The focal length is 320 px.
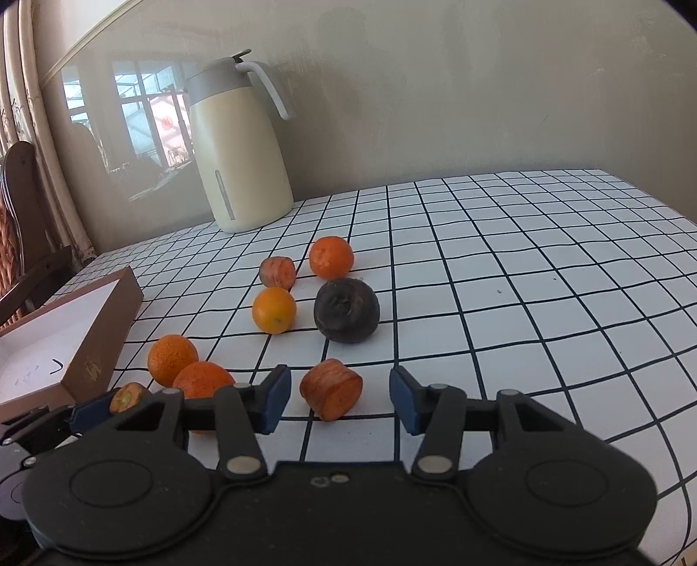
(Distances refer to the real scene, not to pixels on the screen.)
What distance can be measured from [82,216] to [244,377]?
2.682 ft

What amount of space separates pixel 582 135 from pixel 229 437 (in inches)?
26.75

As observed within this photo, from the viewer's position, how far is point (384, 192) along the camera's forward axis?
1.605 feet

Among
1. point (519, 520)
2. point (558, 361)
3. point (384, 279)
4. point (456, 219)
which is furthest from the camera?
point (456, 219)

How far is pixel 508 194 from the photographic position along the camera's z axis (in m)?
0.389

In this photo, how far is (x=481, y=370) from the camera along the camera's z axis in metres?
0.169

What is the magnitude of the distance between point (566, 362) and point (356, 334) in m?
0.133

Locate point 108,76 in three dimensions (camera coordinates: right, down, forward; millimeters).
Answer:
(-515, -484, 452)

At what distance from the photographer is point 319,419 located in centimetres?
16.8

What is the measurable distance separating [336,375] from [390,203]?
1.111 feet

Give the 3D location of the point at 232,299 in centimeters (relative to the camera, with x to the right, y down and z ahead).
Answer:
(-10.6, 0.4, 30.7)

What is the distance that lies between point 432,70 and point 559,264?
393 millimetres

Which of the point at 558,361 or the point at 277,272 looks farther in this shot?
the point at 277,272

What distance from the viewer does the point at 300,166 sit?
545mm

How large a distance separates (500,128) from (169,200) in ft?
2.175

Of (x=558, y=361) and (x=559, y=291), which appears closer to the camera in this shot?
(x=558, y=361)

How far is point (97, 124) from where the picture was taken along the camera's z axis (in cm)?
51.6

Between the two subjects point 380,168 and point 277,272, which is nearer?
point 277,272

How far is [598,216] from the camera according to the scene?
11.32 inches

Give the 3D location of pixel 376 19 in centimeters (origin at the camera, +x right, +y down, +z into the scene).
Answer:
(5.7, -45.2, 38.6)

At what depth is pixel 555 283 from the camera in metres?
0.215

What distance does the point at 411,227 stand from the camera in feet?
1.165

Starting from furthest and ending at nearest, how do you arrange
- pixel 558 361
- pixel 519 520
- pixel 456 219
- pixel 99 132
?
1. pixel 99 132
2. pixel 456 219
3. pixel 558 361
4. pixel 519 520
